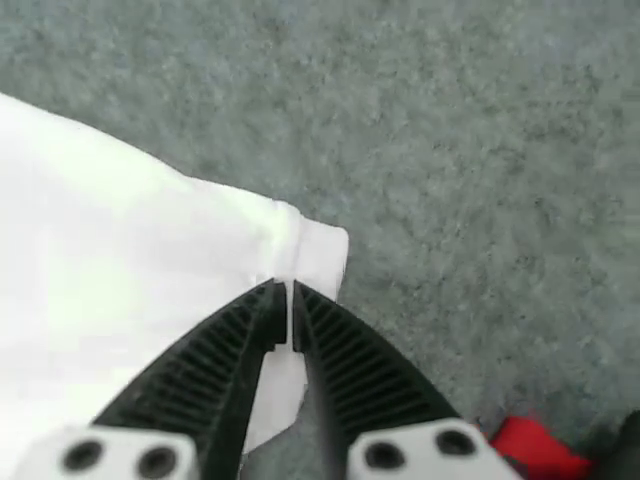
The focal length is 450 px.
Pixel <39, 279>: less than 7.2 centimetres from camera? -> no
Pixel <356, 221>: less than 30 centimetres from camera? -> yes
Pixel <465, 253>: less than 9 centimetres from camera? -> no
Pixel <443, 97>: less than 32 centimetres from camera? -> yes
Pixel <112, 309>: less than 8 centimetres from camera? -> no
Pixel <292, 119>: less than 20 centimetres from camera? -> yes
